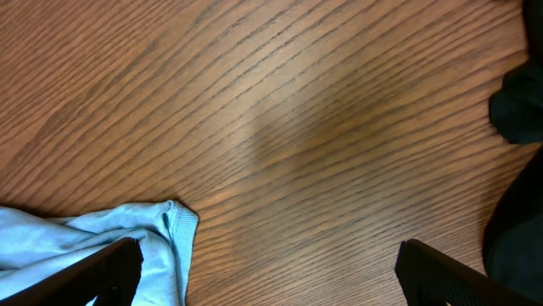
**Question:** Is the fingertip distance to the cloth near (x=44, y=243) shorter than 30 cm? True or false?
**Answer:** true

